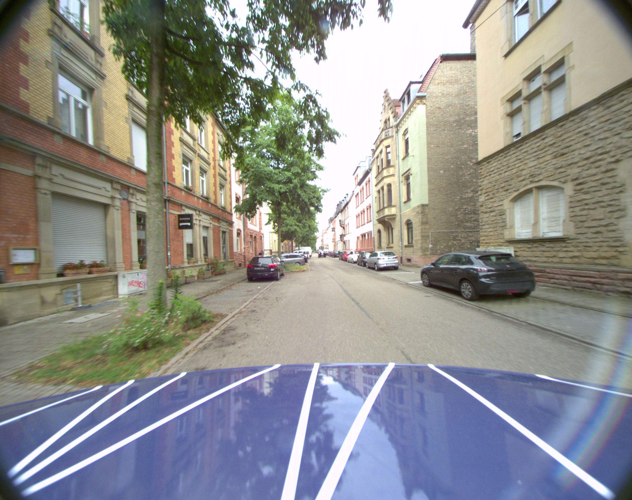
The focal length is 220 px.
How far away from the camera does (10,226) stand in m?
5.24

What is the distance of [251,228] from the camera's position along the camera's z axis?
25.7m

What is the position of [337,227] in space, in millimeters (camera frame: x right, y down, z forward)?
(6011, -7421, 65456)

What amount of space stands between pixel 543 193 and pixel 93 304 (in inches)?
607

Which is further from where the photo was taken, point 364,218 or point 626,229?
point 364,218

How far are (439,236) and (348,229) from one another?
32.2m

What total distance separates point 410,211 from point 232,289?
14307mm

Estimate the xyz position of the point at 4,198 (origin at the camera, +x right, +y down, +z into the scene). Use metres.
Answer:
(-7.25, -1.25, 5.14)

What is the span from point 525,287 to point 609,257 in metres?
2.42

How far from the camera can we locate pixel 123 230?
8.37 m

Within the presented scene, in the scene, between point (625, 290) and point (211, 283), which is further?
point (211, 283)

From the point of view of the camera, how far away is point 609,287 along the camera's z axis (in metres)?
5.82

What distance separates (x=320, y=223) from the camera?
63.2 meters

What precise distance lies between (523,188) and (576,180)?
1.64 metres

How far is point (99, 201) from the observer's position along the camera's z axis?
7.47 m

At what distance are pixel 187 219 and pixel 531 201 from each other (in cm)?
1472

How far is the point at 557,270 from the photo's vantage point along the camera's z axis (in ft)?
23.2

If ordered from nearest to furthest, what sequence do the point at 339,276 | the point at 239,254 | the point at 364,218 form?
the point at 339,276 → the point at 239,254 → the point at 364,218

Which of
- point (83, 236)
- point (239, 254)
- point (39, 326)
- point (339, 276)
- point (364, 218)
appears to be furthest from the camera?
point (364, 218)

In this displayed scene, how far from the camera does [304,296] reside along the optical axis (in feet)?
27.6

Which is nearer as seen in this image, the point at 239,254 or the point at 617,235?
the point at 617,235

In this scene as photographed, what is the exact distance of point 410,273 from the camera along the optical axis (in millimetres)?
14884

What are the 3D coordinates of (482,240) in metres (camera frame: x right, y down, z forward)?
(7.60, -0.54, 10.24)
